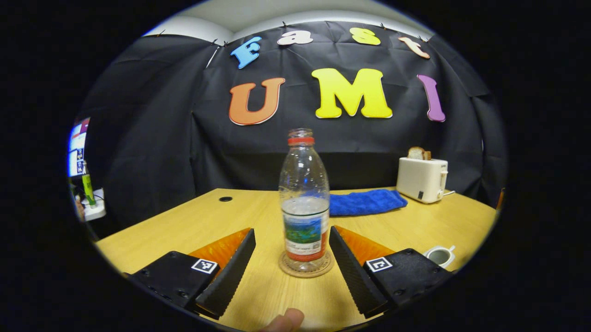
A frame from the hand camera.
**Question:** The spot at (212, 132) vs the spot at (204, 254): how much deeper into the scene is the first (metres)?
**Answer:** 0.543 metres.

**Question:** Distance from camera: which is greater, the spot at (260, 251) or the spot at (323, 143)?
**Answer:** The spot at (323, 143).

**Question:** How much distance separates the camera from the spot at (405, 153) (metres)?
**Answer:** 0.488 metres.

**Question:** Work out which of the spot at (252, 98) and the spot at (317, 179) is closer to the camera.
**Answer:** The spot at (317, 179).

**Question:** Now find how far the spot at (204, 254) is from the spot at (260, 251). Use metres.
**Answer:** 0.154 metres.

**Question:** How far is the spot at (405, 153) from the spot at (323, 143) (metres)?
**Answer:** 0.361 metres.

